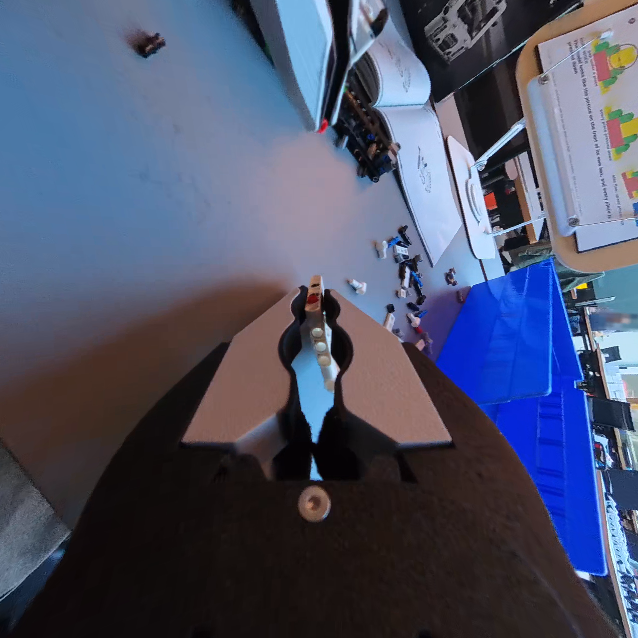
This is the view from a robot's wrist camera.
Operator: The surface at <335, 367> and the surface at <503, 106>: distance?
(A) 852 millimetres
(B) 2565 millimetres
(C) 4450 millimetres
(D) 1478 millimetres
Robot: (D) 1478 millimetres
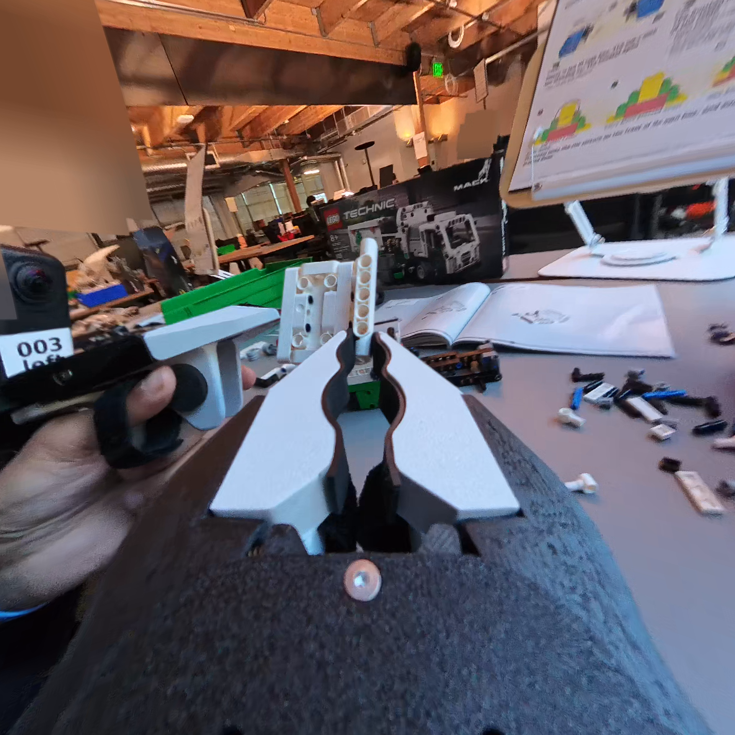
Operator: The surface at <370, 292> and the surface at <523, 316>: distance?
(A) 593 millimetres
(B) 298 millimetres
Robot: (B) 298 millimetres
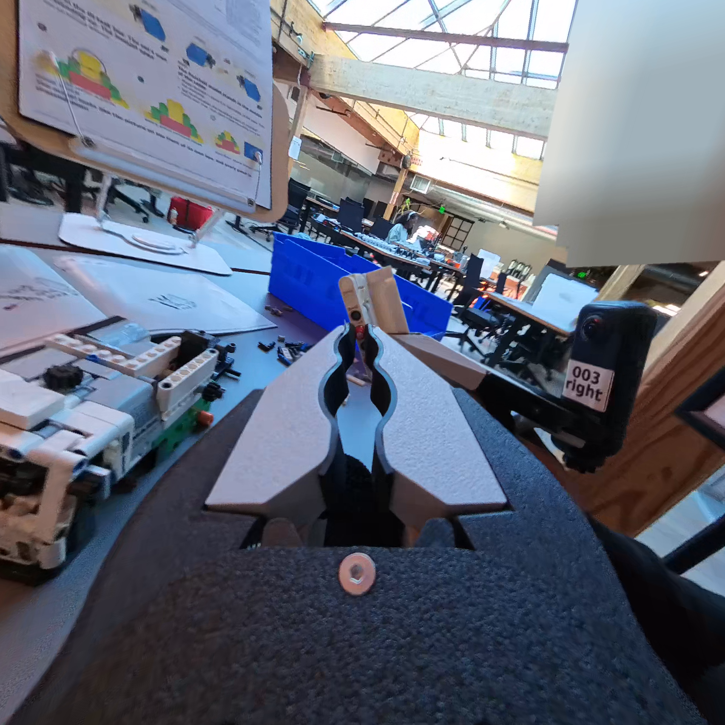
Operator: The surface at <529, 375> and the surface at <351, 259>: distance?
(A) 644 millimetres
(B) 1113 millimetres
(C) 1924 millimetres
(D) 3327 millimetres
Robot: (D) 3327 millimetres
